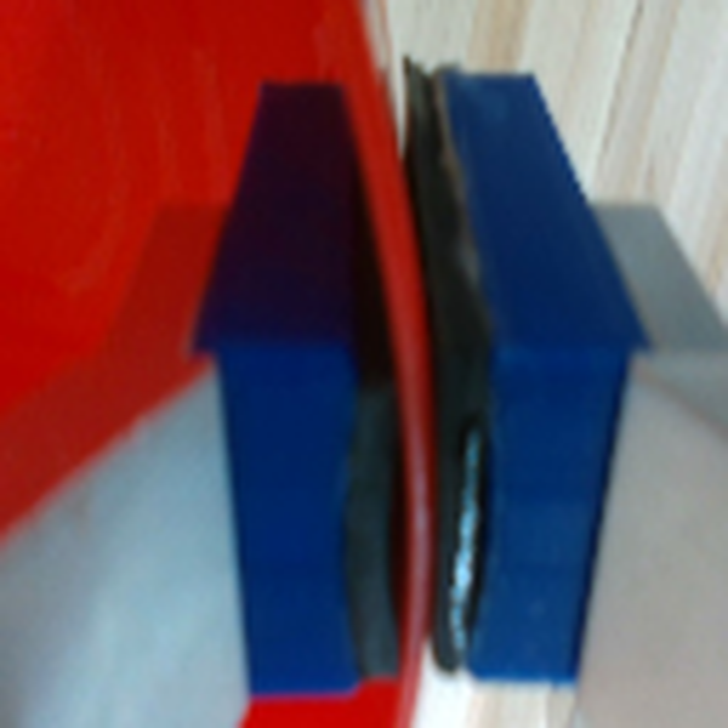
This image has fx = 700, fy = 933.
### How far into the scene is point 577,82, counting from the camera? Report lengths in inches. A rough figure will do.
14

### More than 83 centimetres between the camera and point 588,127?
No

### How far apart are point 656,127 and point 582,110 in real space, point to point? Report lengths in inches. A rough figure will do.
2

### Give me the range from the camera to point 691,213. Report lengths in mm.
427

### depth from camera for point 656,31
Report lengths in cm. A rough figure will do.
38

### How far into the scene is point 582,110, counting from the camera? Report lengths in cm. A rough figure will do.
37

